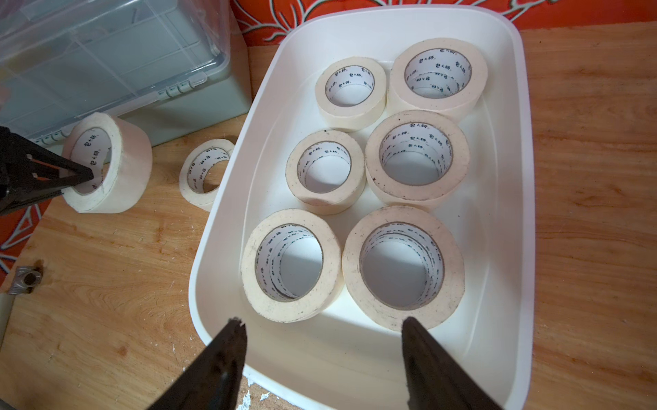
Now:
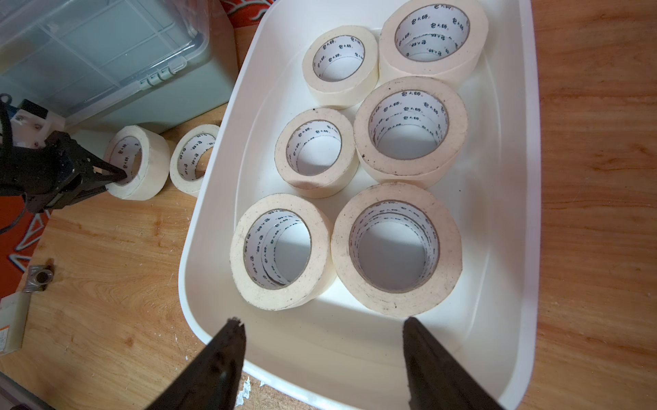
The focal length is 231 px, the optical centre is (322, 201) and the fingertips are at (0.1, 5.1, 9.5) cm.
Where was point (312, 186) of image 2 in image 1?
[322, 203]
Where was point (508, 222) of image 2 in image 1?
[506, 249]
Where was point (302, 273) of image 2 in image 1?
[313, 287]
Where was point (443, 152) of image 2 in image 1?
[448, 181]
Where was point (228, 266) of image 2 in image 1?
[239, 277]
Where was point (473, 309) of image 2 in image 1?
[472, 329]
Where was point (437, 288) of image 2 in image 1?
[442, 307]
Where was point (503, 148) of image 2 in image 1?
[500, 181]
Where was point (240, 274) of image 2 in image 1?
[251, 285]
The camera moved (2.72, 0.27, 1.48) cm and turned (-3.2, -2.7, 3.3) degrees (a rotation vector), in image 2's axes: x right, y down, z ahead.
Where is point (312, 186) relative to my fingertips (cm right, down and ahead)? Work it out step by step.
In image 1: (322, 203)
Lens distortion: small
Corrected for the turn = (322, 203) rotated by (3.2, 2.7, -3.3) degrees = (333, 190)
Shift in x = 333 - 312 = 21 px
Pixels from centre = 333 - 322 = 11 px
Depth = (focal length * move right - pixels from centre * move ahead) / shift = (231 * 2.72 - 11 * 1.48) / 21 = (628.32 - 16.28) / 21 = 612.04 / 21 = 29.1 cm
Right of the camera = (x - centre x) * depth / focal length = (312 - 322) * 29.1 / 231 = -1.3 cm
Down from the camera = (y - centre y) * depth / focal length = (186 - 201) * 29.1 / 231 = -1.9 cm
From the fingertips = (right, down, depth) - fingertips = (-1.3, -1.9, 29.1) - (0.1, 5.1, 9.5) = (-1.4, -7.0, 19.6) cm
If I closed now, would that point be between the fingertips? no
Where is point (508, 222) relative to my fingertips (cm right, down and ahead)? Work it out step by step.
In image 1: (506, 249)
Lens distortion: small
Corrected for the turn = (506, 249) rotated by (3.2, 2.7, -3.3) degrees = (525, 226)
Shift in x = 525 - 508 = 17 px
Pixels from centre = 525 - 322 = 203 px
Depth = (focal length * move right - pixels from centre * move ahead) / shift = (231 * 2.72 - 203 * 1.48) / 17 = (628.32 - 300.44) / 17 = 327.88 / 17 = 19.3 cm
Right of the camera = (x - centre x) * depth / focal length = (508 - 322) * 19.3 / 231 = 15.5 cm
Down from the camera = (y - centre y) * depth / focal length = (222 - 201) * 19.3 / 231 = 1.8 cm
From the fingertips = (right, down, depth) - fingertips = (15.5, 1.8, 19.3) - (0.1, 5.1, 9.5) = (15.4, -3.3, 9.8) cm
If I closed now, would that point be between the fingertips? no
